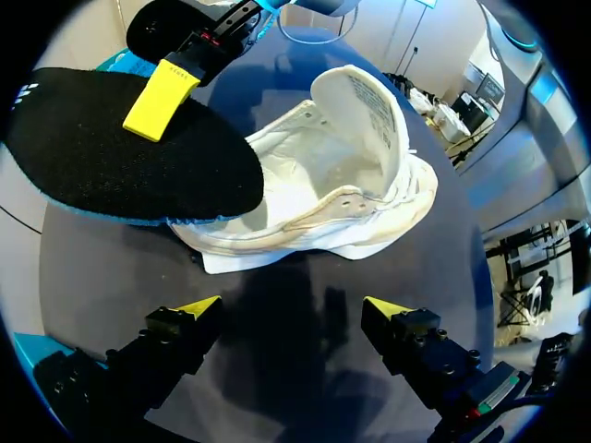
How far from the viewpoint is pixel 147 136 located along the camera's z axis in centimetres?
6.2

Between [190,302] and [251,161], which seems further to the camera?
[190,302]

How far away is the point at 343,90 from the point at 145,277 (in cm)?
26.0

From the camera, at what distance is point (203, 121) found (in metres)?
0.09

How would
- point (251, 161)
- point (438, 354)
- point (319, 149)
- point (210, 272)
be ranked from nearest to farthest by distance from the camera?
point (438, 354)
point (251, 161)
point (319, 149)
point (210, 272)

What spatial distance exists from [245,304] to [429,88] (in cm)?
290.8

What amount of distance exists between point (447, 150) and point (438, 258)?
198.4 centimetres

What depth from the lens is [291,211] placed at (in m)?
0.18

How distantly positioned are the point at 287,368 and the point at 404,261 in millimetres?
179

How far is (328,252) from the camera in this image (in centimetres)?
20.4

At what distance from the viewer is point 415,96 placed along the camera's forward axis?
4.673 feet

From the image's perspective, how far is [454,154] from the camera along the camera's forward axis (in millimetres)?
1418

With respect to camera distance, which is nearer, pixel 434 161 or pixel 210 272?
pixel 210 272

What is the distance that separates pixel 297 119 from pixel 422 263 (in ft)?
0.72

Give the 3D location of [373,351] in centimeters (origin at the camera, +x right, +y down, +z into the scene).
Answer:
(8.8, 13.8, 17.1)

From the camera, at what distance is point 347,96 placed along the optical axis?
0.10m

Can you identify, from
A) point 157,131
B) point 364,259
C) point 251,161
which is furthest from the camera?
point 364,259

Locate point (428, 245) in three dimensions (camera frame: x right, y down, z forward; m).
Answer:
(0.182, 0.027, 0.217)

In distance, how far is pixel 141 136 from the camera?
0.06m

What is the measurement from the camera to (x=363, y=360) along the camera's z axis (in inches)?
6.55

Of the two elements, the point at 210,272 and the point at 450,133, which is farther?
the point at 450,133

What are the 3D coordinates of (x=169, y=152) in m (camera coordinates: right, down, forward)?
(-0.056, -0.033, 0.070)

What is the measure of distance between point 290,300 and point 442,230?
23.7cm
